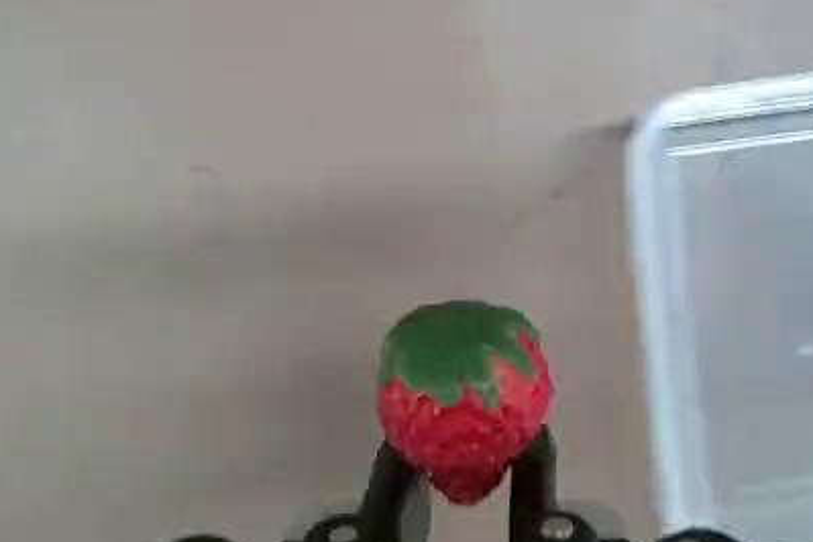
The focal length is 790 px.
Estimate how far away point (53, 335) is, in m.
0.301
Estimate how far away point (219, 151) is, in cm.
29.3
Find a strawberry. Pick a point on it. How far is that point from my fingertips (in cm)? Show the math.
Where the fingertips would meet: pixel (474, 459), depth: about 15.6 cm
Strawberry: pixel (463, 400), depth: about 13.3 cm
Forward = object depth - fingertip depth = 13.3 - 15.6 = -2.3 cm
Right of the fingertips: about -0.1 cm
Down from the fingertips: about -1.8 cm
Total distance = sqrt(forward^2 + right^2 + down^2) = sqrt((-2.3)^2 + (-0.1)^2 + (-1.8)^2) = 2.9 cm
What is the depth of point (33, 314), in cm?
30.0
